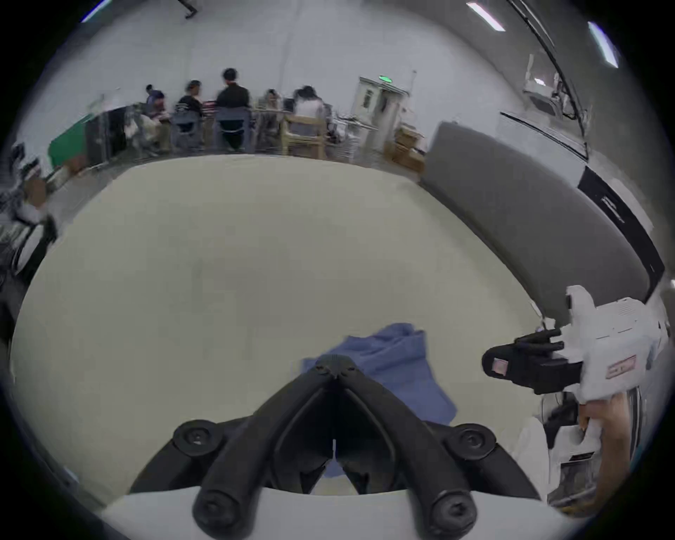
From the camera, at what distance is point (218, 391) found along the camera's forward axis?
0.703 ft

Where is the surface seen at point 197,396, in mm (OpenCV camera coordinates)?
(-195, 176, 198)

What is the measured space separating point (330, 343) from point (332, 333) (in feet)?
0.064

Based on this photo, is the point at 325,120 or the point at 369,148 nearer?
the point at 325,120

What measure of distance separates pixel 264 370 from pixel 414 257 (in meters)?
0.494

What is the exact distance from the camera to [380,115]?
16.246 feet

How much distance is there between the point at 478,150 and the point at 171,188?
1495mm

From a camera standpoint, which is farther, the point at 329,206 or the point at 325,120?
the point at 325,120

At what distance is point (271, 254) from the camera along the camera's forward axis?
1.443 feet

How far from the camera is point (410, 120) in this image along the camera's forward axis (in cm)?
488.9

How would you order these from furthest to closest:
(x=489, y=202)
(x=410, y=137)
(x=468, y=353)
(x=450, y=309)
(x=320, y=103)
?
1. (x=410, y=137)
2. (x=320, y=103)
3. (x=489, y=202)
4. (x=450, y=309)
5. (x=468, y=353)

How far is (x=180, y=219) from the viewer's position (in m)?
0.461

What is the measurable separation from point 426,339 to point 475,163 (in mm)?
1029

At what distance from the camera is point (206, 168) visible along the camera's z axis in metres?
0.794

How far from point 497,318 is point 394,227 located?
1.485 ft

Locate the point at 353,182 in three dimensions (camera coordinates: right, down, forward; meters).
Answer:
(0.078, -0.448, 0.949)

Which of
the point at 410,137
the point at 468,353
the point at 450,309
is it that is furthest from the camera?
the point at 410,137

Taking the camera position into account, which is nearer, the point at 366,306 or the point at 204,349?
the point at 204,349

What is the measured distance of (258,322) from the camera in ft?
1.024

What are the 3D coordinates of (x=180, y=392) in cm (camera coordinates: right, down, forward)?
(-22.4, 17.3, 19.2)

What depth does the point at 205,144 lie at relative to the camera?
102.46 inches

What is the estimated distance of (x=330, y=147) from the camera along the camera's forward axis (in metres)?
4.325

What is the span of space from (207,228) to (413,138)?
6.431 meters
